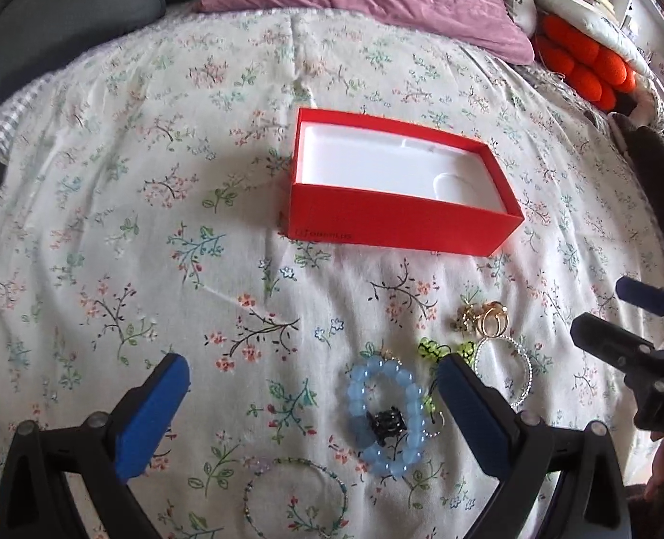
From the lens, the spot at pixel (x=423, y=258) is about 22.2 centimeters away.
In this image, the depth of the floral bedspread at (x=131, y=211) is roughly 20.5 centimeters.
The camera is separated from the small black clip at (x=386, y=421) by 15.9 centimeters.
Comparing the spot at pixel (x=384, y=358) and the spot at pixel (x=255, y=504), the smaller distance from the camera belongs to the spot at pixel (x=255, y=504).
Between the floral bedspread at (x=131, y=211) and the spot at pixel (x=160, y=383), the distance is 19.1 centimeters.
